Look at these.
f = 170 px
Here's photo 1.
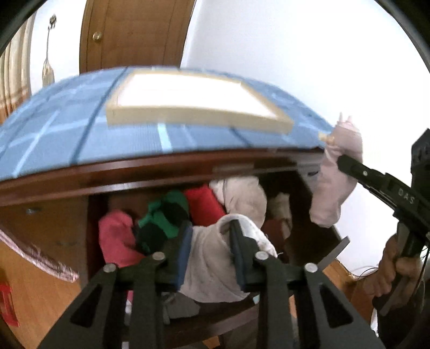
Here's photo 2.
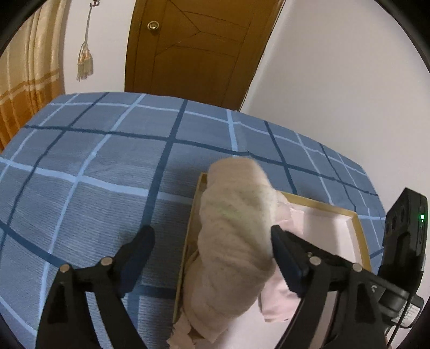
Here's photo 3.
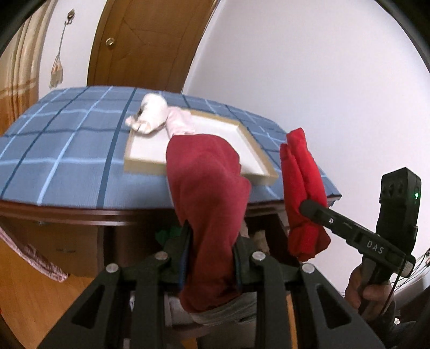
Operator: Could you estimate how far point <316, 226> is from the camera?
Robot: About 0.152 meters
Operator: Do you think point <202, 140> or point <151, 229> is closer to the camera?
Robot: Point <202, 140>
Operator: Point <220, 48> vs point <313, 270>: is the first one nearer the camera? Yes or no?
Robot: No
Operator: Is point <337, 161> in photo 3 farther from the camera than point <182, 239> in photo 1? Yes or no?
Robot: Yes
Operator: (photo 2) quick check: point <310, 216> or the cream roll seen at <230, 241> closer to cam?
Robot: The cream roll seen at <230, 241>
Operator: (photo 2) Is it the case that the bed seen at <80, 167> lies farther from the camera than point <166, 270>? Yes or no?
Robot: Yes
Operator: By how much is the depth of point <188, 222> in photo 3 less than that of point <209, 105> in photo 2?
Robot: 0.272 meters
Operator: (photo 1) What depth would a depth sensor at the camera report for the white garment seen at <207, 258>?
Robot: About 0.107 meters
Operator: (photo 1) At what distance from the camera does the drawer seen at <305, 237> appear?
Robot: About 0.303 meters
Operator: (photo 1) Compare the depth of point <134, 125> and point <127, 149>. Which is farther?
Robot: Point <134, 125>
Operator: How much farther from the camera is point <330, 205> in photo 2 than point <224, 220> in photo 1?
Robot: 0.103 meters
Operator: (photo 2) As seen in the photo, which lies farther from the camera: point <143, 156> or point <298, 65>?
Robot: Point <298, 65>
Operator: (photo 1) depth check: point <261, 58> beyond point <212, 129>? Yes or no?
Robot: Yes
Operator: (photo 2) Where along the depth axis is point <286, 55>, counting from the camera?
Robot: About 0.776 meters
